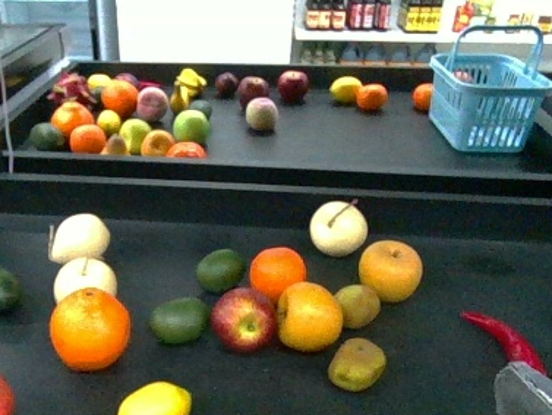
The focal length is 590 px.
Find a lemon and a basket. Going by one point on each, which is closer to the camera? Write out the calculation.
Lemon: at (155, 409), depth ≈ 60.2 cm
Basket: at (488, 98), depth ≈ 131.9 cm
Depths: 60.2 < 131.9
Answer: lemon
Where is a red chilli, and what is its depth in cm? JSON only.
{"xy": [517, 348], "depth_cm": 71.1}
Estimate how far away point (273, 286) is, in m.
0.80
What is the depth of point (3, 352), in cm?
73.8
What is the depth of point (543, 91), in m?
1.31
